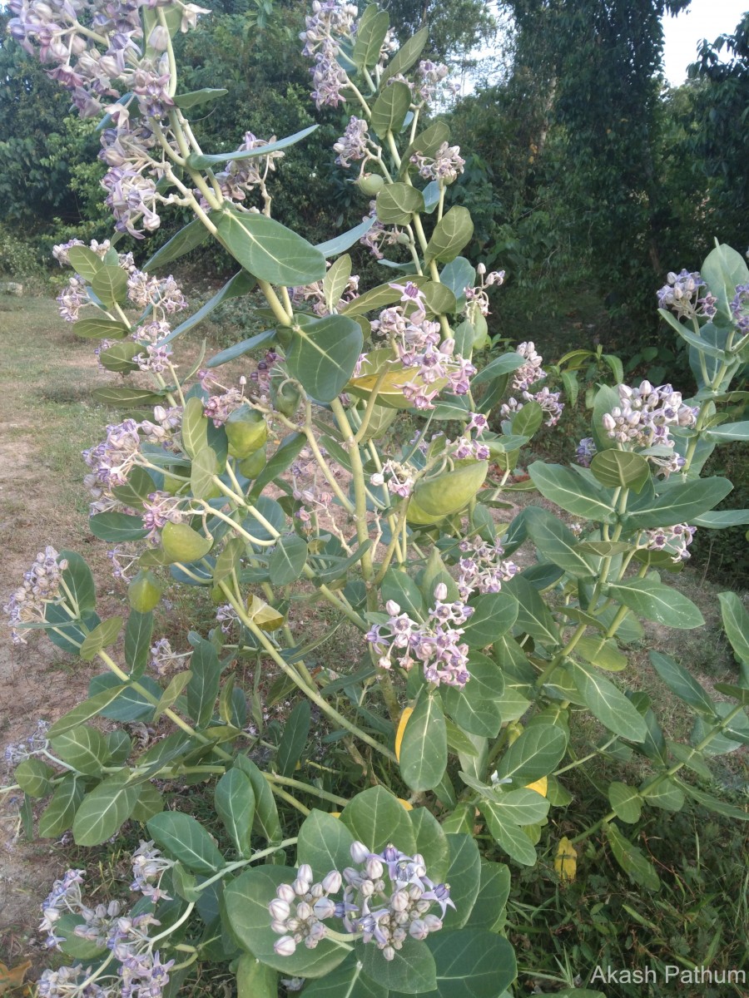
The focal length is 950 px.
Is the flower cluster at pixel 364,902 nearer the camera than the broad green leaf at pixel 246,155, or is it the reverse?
flower cluster
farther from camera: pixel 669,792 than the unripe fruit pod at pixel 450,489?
yes
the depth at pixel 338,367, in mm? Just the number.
867
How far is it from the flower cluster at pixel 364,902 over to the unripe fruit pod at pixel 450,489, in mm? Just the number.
373
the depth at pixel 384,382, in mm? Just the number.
957
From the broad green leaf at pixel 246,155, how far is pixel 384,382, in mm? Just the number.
261
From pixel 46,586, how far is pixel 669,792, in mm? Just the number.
804
